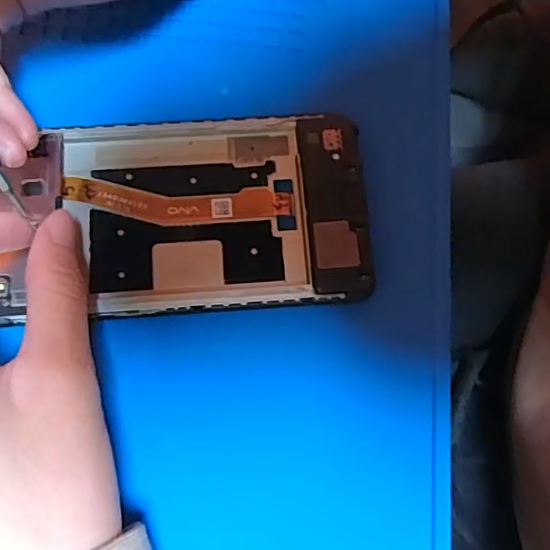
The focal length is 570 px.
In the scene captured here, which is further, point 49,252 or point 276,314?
point 276,314

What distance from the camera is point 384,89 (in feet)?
0.707

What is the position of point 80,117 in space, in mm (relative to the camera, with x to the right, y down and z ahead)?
(-71, -58, 208)

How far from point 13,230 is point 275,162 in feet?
0.301

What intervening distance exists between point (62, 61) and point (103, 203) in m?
0.062

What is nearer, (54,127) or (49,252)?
(49,252)

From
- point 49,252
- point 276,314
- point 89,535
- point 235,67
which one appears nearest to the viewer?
point 89,535

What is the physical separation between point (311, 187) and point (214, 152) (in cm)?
3.8

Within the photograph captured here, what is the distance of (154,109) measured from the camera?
0.211 meters

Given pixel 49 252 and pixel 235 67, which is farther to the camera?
pixel 235 67

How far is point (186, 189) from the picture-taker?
204 millimetres

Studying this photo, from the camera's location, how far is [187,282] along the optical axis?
0.195m

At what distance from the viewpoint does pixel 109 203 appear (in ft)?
0.661

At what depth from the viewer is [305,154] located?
205 millimetres

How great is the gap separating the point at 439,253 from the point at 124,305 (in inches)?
4.31

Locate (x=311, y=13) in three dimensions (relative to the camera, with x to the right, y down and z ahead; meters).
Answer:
(0.015, -0.105, 0.229)

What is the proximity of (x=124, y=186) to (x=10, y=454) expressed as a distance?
10.1cm

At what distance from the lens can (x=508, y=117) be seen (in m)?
0.567

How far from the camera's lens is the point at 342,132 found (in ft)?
0.679

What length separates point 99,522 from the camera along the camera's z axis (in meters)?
0.141

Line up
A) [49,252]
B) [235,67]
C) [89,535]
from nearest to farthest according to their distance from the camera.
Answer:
[89,535], [49,252], [235,67]

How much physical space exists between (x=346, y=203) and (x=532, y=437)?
0.710ft

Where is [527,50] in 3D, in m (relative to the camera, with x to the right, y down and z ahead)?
(0.229, -0.205, 0.519)
